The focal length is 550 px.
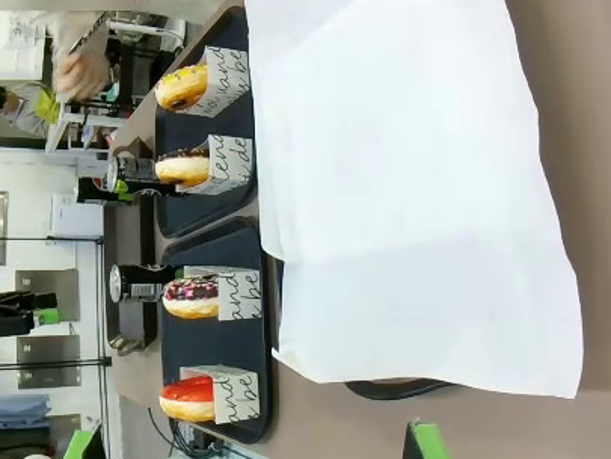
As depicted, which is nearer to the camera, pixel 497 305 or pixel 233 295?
pixel 497 305

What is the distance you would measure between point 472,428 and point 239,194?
404 mm

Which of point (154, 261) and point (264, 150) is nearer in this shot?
point (264, 150)

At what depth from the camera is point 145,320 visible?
0.91 meters

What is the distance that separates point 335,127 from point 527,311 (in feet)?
0.75

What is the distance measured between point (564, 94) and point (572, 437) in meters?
0.21

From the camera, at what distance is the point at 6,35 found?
2.46 metres

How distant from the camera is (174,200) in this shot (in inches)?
32.95

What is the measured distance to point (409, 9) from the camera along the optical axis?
38.7 cm

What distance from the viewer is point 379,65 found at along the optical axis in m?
0.41

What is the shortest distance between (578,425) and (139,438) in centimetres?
351.6

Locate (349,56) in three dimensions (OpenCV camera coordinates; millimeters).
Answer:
(39, -145, 443)

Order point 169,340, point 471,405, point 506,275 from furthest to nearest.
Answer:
point 169,340, point 471,405, point 506,275

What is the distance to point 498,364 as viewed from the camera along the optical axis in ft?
1.01

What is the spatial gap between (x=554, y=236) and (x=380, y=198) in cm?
15.5

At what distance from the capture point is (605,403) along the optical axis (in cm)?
27.2

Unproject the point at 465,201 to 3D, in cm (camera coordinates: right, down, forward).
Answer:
(10.4, -1.9, 34.7)

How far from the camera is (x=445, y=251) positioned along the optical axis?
14.41 inches

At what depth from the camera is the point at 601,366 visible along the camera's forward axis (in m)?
0.28

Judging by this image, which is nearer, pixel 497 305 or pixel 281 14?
pixel 497 305

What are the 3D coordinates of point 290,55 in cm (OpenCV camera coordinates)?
(-1.1, -16.6, 50.3)

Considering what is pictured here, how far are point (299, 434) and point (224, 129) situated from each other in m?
0.39

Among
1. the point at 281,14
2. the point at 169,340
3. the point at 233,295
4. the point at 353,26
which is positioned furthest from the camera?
the point at 169,340
